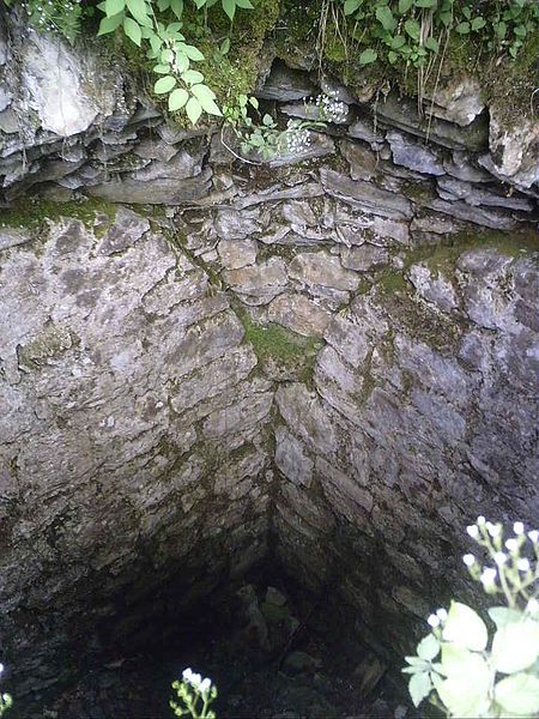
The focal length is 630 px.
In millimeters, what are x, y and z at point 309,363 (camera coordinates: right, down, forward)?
(165, 17, 2605)

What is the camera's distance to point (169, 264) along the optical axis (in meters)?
2.19

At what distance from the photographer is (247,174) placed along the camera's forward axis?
6.77ft

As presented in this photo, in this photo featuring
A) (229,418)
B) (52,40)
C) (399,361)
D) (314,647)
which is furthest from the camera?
(314,647)

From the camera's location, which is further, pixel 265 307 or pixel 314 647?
pixel 314 647

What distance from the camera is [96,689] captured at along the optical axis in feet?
9.66

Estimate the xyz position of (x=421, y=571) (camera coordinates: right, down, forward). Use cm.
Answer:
(63, 87, 262)

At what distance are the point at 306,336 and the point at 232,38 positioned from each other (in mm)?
1218

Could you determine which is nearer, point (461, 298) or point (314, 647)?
point (461, 298)

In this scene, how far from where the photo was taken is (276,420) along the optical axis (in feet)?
9.43

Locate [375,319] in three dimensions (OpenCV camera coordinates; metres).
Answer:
(0.38, -0.14, 2.25)

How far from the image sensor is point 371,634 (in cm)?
304

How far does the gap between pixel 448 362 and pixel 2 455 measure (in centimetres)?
152

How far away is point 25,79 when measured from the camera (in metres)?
1.50

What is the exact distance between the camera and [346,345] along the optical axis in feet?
7.92

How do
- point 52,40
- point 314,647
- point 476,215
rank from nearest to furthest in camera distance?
1. point 52,40
2. point 476,215
3. point 314,647

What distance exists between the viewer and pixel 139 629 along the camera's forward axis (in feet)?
9.87

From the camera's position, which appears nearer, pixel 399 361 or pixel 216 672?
pixel 399 361

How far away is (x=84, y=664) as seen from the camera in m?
2.89

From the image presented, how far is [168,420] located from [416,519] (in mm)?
1065

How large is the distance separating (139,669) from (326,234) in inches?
89.7

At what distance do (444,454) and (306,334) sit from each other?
705mm

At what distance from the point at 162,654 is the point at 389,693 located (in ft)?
3.66
